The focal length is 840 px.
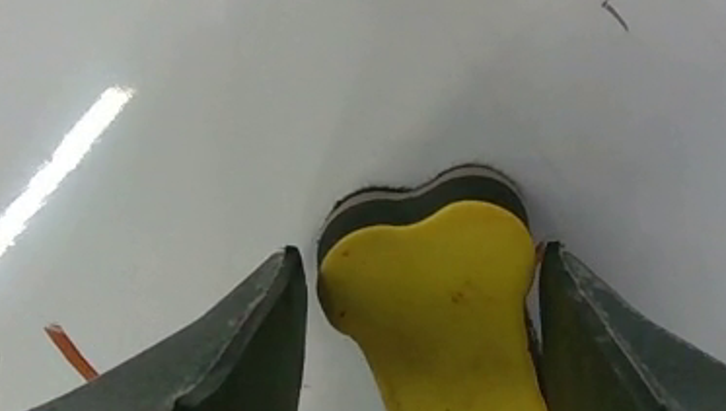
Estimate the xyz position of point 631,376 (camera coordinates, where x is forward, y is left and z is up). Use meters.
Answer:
(0.088, -0.029, -0.018)

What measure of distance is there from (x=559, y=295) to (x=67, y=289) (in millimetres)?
94

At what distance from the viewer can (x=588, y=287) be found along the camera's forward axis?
121 mm

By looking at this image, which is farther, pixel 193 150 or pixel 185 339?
pixel 193 150

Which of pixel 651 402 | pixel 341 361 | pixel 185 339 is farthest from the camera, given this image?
pixel 341 361

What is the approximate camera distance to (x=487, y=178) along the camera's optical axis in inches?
5.88

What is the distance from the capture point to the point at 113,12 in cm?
14.3

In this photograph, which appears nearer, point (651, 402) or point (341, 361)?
point (651, 402)

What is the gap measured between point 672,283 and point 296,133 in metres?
0.079

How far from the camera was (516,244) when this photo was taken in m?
0.139

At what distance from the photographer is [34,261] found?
0.162 metres

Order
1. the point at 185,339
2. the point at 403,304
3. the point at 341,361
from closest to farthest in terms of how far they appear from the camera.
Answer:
the point at 185,339 < the point at 403,304 < the point at 341,361

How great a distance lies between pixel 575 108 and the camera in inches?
5.82

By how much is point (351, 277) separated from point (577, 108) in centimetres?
5.0

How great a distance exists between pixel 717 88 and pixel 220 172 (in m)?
0.091

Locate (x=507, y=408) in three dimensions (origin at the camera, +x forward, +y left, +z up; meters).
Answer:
(0.154, -0.027, -0.037)

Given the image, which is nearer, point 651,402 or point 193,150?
point 651,402

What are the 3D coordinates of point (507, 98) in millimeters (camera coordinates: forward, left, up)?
(147, -26, 19)

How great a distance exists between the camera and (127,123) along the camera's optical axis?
0.151 metres

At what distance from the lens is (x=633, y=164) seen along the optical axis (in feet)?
0.499

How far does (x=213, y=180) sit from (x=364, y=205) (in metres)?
0.028

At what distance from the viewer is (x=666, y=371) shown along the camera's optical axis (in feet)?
0.291
